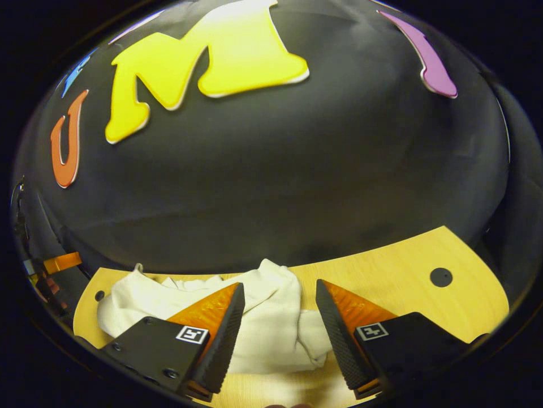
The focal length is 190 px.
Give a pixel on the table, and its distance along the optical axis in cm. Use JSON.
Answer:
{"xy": [397, 272], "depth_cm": 24.8}

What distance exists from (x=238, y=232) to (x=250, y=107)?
22.7cm

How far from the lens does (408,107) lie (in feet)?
0.66

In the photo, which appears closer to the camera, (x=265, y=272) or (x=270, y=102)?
(x=270, y=102)

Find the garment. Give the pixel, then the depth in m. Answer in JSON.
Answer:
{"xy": [272, 334], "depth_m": 0.185}

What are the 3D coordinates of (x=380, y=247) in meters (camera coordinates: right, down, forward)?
(0.230, 0.102, 0.322)

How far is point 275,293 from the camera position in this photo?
0.877ft

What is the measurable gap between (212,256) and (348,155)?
1.061 feet

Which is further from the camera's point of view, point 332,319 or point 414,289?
point 414,289

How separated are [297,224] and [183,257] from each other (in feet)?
0.83

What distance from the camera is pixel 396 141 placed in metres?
0.23

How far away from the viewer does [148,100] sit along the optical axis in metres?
0.20

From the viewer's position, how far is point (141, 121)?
21.6 cm

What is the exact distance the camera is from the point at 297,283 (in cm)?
27.9

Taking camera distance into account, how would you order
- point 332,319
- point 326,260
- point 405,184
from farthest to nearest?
point 326,260 → point 405,184 → point 332,319

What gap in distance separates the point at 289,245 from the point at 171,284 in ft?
0.90

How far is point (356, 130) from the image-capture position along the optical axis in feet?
0.75

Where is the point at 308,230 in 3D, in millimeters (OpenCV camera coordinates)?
(65, 53, 308)

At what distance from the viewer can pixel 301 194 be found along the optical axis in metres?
0.28
